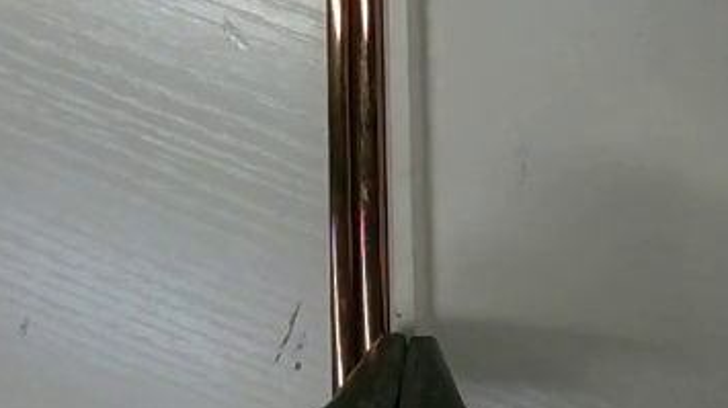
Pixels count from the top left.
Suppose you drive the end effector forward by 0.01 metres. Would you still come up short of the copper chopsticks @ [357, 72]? Yep
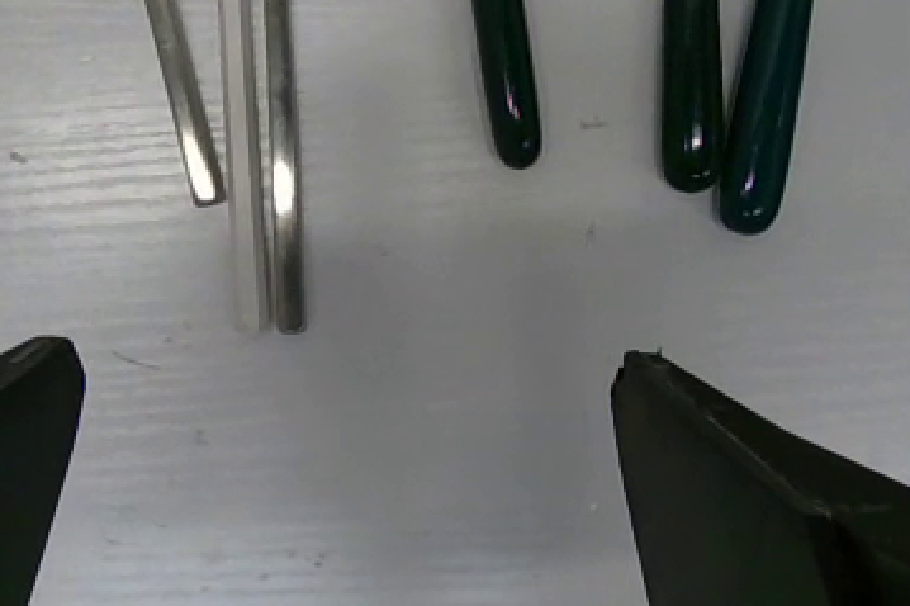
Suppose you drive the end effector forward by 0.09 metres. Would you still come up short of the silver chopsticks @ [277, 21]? Yep
